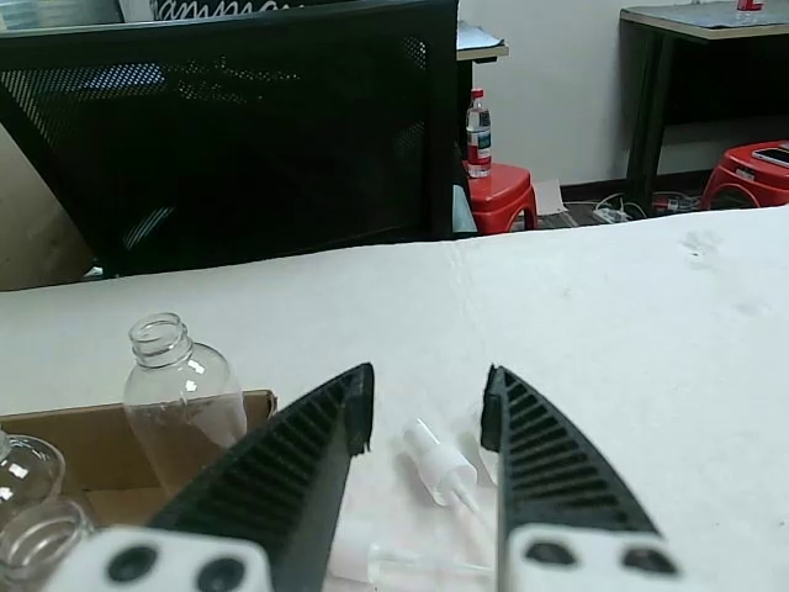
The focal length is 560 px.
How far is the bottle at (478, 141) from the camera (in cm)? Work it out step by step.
True size ≈ 20.5 cm
Edge pixels: (477, 89), (480, 176)
Size in the image = √((480 - 477)² + (176 - 89)²) = 87 px
Distance from the camera = focal length × true size / size in the image = 560 × 20.5 / 87 = 132.0 cm
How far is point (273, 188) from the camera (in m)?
0.58
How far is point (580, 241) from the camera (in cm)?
44.9
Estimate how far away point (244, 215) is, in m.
0.59
